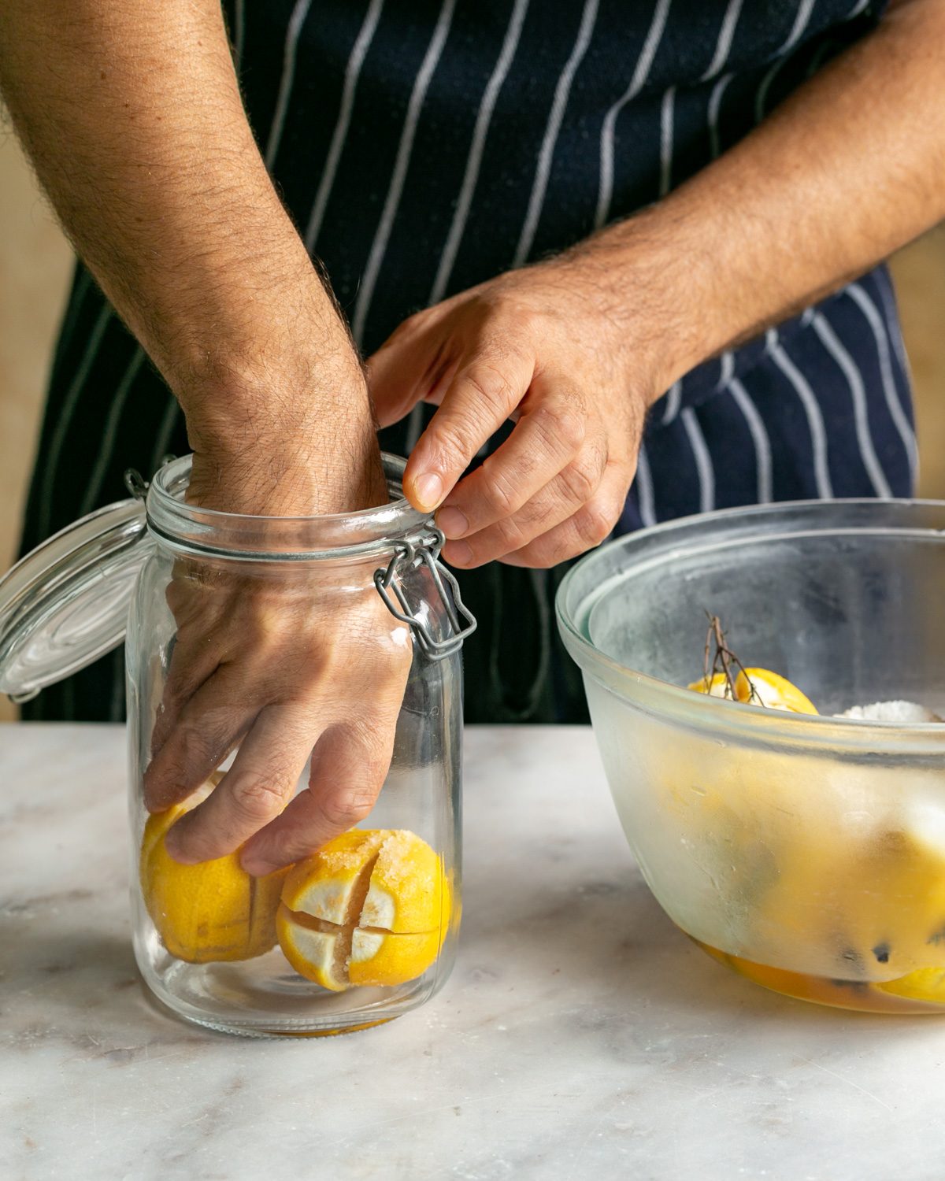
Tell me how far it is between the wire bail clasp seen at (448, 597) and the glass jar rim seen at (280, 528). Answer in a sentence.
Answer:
A straight line from the wire bail clasp seen at (448, 597) to the glass jar rim seen at (280, 528) would be 8.3cm long.
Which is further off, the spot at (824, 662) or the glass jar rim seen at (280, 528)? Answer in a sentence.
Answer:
In terms of distance to the camera, between the spot at (824, 662) and the glass jar rim seen at (280, 528) the larger belongs to the spot at (824, 662).
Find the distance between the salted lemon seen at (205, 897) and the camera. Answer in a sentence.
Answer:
The camera is separated from the salted lemon seen at (205, 897) by 73.2cm.
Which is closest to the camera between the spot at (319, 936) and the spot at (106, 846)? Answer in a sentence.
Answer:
Looking at the spot at (319, 936) and the spot at (106, 846), what sits nearer the lens is the spot at (319, 936).
